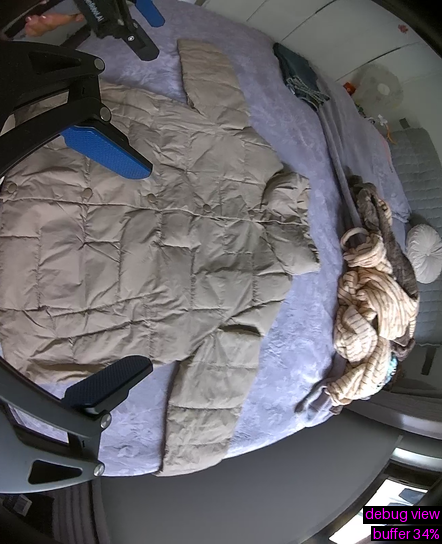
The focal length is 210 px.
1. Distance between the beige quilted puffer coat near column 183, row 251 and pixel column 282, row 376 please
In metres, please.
0.378m
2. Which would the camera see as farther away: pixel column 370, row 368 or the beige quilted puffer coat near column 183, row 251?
pixel column 370, row 368
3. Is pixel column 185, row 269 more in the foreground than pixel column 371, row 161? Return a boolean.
true
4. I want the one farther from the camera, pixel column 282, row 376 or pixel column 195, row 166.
pixel column 282, row 376
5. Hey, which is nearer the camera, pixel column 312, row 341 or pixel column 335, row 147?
pixel column 312, row 341
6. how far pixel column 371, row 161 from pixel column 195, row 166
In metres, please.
1.006m
